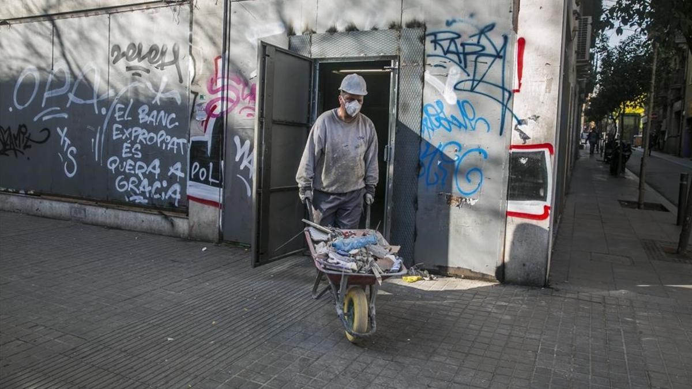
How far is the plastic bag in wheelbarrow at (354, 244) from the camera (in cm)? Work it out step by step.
Endpoints: (332, 246), (377, 241)
True span ≈ 36.9 cm
Span in pixels = √((377 - 332)² + (246 - 241)²) = 45 px
Focal length ≈ 550 px
Distance from the camera = focal length × true span / span in pixels = 550 × 36.9 / 45 = 451.0 cm
